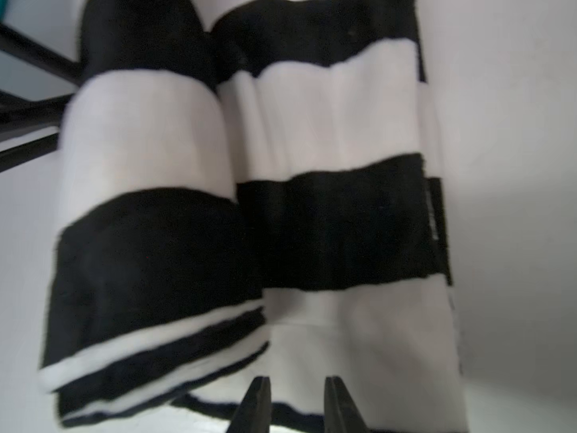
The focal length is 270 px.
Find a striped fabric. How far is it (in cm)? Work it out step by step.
Position in the image: (201, 128)
Edge pixels: (58, 228), (445, 228)
Size in the image = 445 − 58 = 387 px
Real size ≈ 18.5 cm
Distance = focal length × real size / size in the image = 270 × 18.5 / 387 = 12.9 cm
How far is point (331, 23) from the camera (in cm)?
16.2
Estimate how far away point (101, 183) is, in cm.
11.2
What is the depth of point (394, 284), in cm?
13.8
